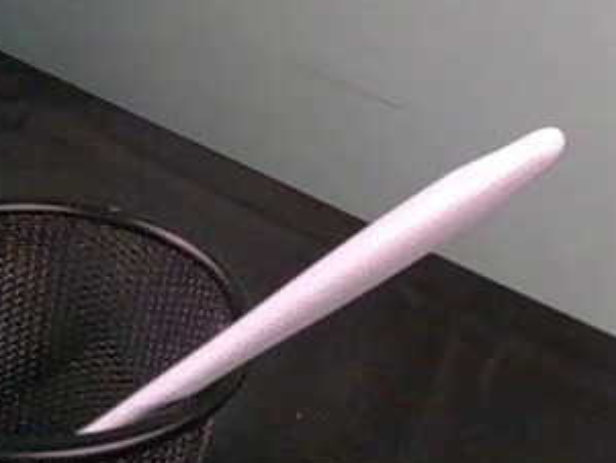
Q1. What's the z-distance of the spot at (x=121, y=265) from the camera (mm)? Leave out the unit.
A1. 235

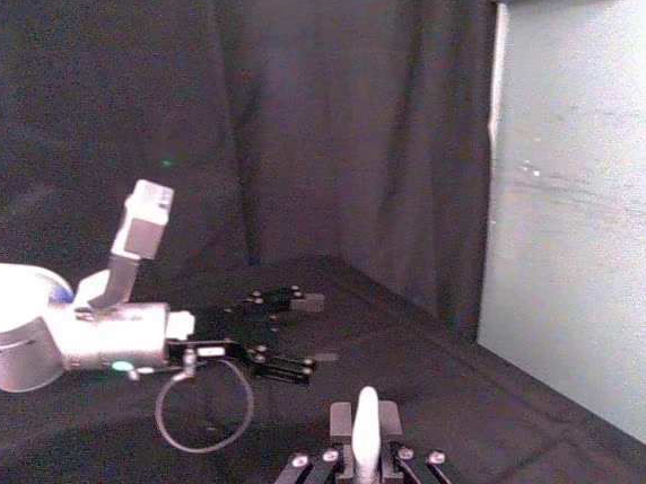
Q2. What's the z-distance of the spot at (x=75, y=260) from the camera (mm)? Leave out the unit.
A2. 793

